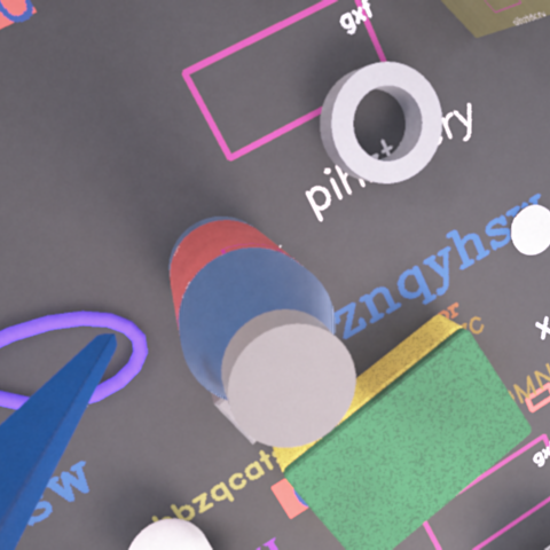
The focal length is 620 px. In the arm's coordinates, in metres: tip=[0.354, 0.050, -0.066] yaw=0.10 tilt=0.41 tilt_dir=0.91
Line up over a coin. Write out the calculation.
Coin: pixel (532, 229)
Spot straight below the gripper: (315, 313)
Gap right in the picture: about 0.146 m
Gap up in the picture: about -0.001 m
Picture right, in the arm's axes = (cos(yaw), sin(yaw)) = (cos(0.10), sin(0.10)) = (0.995, 0.100)
Picture up, in the arm's axes = (-sin(yaw), cos(yaw)) = (-0.100, 0.995)
Move = gap right * picture right + gap up * picture up = 0.146 * (0.995, 0.100) + (-0.001) * (-0.100, 0.995) = (0.145, 0.014) m
Target = tip + move = (0.354, 0.050) + (0.145, 0.014) = (0.499, 0.064) m
Distance to move = sqrt(0.145^2 + 0.014^2) = 0.146 m
Lined up before moving (within 0.02 m)? 0.146 >= 0.02, so no
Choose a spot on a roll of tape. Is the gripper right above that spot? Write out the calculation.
Roll of tape: pixel (415, 114)
Spot straight below the gripper: (315, 313)
Gap right in the picture: about 0.076 m
Gap up in the picture: about 0.056 m
Picture right, in the arm's axes = (cos(yaw), sin(yaw)) = (cos(0.10), sin(0.10)) = (0.995, 0.100)
Picture up, in the arm's axes = (-sin(yaw), cos(yaw)) = (-0.100, 0.995)
Move = gap right * picture right + gap up * picture up = 0.076 * (0.995, 0.100) + 0.056 * (-0.100, 0.995) = (0.070, 0.063) m
Target = tip + move = (0.354, 0.050) + (0.070, 0.063) = (0.424, 0.113) m
Distance to move = sqrt(0.070^2 + 0.063^2) = 0.094 m
Lined up (within 0.02 m)? 0.094 >= 0.02, so no
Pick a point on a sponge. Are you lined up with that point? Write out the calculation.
Sponge: pixel (407, 439)
Spot straight below the gripper: (315, 313)
Gap right in the picture: about 0.066 m
Gap up in the picture: about -0.091 m
Picture right, in the arm's axes = (cos(yaw), sin(yaw)) = (cos(0.10), sin(0.10)) = (0.995, 0.100)
Picture up, in the arm's axes = (-sin(yaw), cos(yaw)) = (-0.100, 0.995)
Move = gap right * picture right + gap up * picture up = 0.066 * (0.995, 0.100) + (-0.091) * (-0.100, 0.995) = (0.075, -0.084) m
Target = tip + move = (0.354, 0.050) + (0.075, -0.084) = (0.429, -0.034) m
Distance to move = sqrt(0.075^2 + (-0.084)^2) = 0.113 m
Lined up (within 0.02 m)? 0.113 >= 0.02, so no
